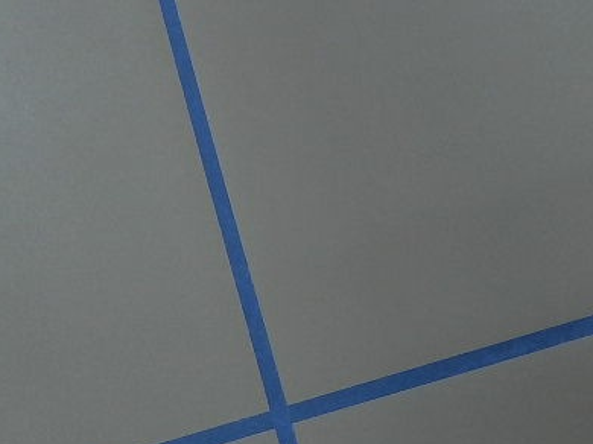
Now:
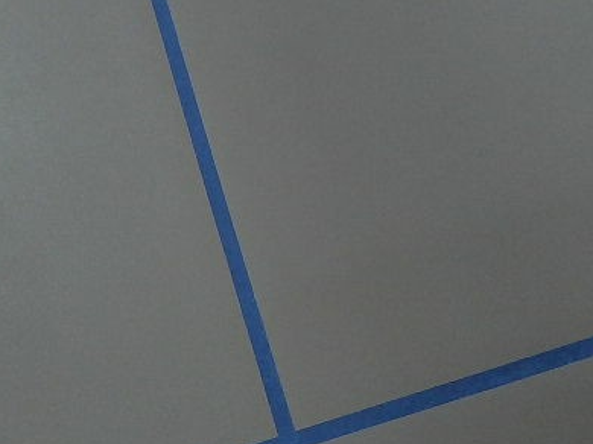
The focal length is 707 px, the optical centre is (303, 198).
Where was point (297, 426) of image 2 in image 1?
[289, 401]
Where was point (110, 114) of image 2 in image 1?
[107, 86]
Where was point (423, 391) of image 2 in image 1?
[416, 368]
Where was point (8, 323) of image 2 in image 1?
[1, 293]
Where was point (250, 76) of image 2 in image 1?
[248, 50]
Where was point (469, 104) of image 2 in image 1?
[469, 82]
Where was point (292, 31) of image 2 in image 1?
[292, 5]
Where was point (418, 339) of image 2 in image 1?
[412, 317]
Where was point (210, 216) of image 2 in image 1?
[206, 190]
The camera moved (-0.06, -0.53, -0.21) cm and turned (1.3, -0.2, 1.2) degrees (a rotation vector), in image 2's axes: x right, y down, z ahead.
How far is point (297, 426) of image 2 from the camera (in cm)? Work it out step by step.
In image 1: (289, 401)
Lens distortion: small
Corrected for the turn = (289, 401) rotated by (-1.3, 0.2, -1.2) degrees = (296, 419)
Parallax in y = 419 - 426 = -7 px, too small to triangulate
Depth by eye: about 39.6 cm
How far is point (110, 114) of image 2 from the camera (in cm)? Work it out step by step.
In image 1: (107, 86)
Lens distortion: small
Corrected for the turn = (107, 86) rotated by (-1.3, 0.2, -1.2) degrees = (108, 107)
Parallax in y = 107 - 114 = -7 px, too small to triangulate
Depth by eye: about 44.7 cm
